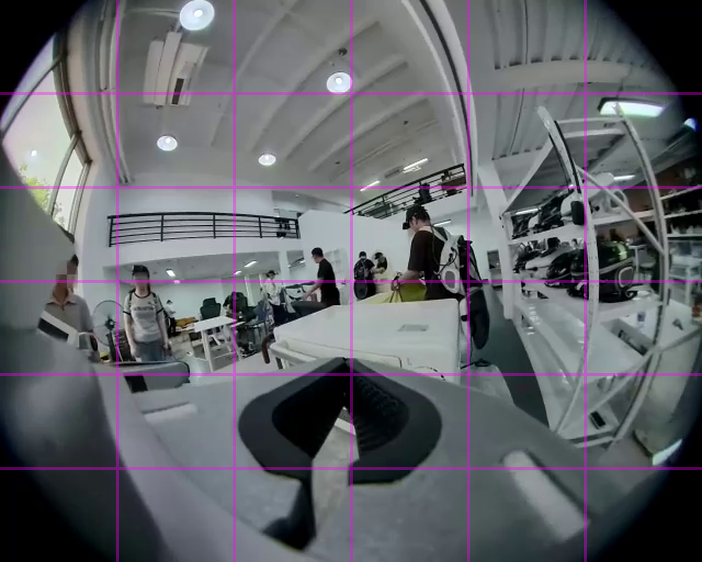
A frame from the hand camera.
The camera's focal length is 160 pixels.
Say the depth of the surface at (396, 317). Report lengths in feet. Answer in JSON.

{"estimate_ft": 1.1}

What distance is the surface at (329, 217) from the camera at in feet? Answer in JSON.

{"estimate_ft": 16.0}

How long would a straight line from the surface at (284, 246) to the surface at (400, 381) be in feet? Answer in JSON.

{"estimate_ft": 19.1}

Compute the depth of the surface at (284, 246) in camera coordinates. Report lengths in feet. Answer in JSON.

{"estimate_ft": 17.6}

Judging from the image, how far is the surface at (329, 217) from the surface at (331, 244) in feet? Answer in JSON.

{"estimate_ft": 2.7}

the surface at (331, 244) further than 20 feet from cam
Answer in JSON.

{"estimate": false}

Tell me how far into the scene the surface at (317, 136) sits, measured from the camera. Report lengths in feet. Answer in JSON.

{"estimate_ft": 14.3}

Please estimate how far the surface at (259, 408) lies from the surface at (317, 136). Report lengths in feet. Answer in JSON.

{"estimate_ft": 20.8}

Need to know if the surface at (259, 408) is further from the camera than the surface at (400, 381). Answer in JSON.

{"estimate": false}

